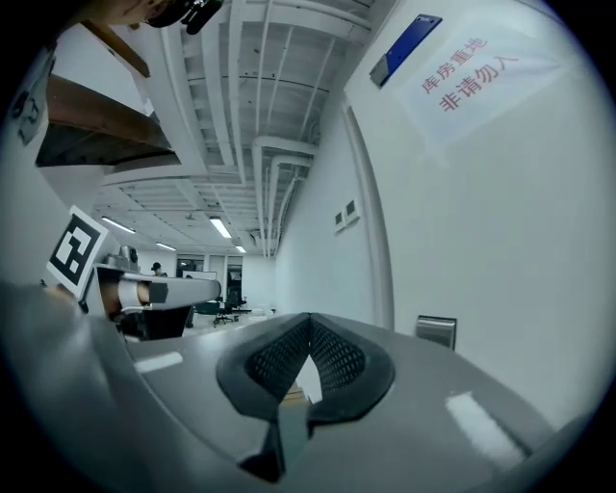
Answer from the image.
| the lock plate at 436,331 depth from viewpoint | 167 mm |
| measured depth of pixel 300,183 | 1549 mm |
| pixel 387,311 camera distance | 332 mm |
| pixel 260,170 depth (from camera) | 1226 mm |
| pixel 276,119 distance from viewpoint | 1026 mm |
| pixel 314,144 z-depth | 1031 mm |
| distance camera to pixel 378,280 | 379 mm |
